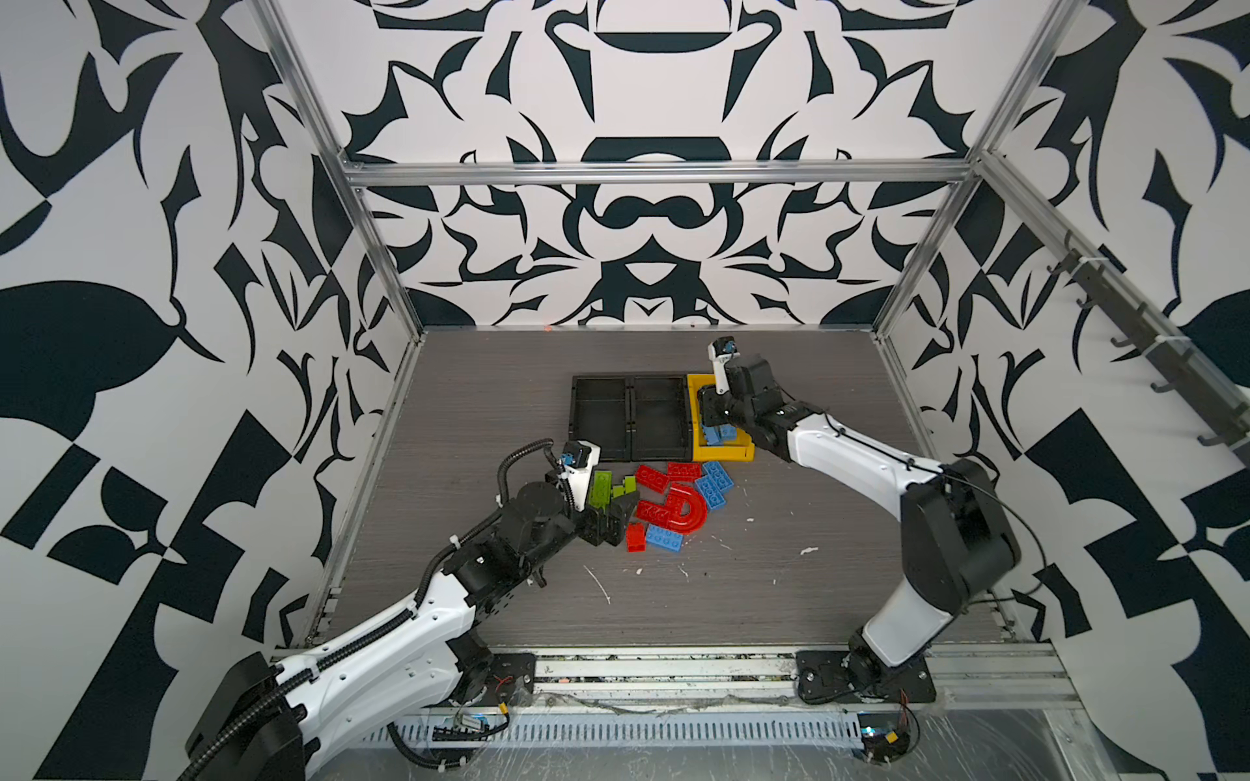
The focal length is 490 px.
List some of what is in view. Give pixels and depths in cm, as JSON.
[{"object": "red lego brick", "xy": [646, 476], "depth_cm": 95.7}]
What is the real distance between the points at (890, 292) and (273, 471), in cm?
133.5
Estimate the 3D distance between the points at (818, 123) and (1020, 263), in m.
0.428
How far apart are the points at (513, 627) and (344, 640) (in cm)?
38.8
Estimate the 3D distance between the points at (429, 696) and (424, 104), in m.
0.917
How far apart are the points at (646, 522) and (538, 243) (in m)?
0.642
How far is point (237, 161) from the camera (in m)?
0.709
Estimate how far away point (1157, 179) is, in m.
0.643
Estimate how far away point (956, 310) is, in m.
1.022
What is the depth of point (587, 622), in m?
0.815
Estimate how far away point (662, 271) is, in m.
1.165
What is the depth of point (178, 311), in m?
0.614
